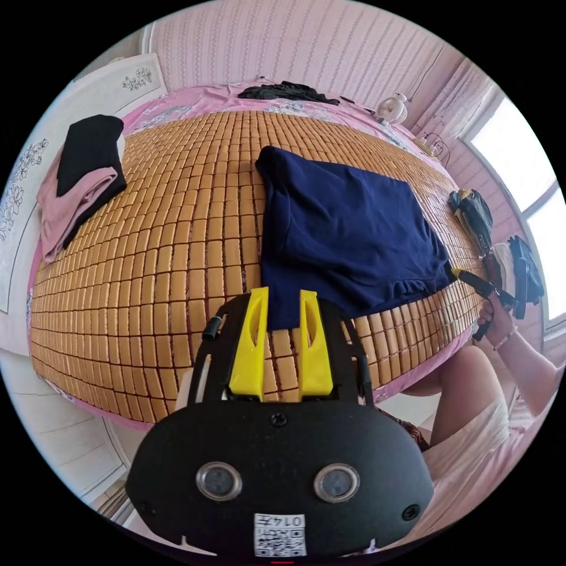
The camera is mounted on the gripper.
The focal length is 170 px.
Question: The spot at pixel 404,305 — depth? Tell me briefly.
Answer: About 298 mm from the camera.

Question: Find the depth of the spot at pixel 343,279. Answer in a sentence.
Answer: Its depth is about 267 mm.

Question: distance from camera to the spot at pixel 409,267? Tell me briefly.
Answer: Maybe 313 mm.

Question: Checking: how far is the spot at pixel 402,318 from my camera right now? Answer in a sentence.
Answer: I'd say 288 mm.

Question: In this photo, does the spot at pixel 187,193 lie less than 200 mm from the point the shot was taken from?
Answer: No

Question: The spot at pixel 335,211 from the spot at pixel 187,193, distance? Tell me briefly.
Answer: roughly 315 mm

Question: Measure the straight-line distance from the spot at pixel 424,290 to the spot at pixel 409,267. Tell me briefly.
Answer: ~69 mm

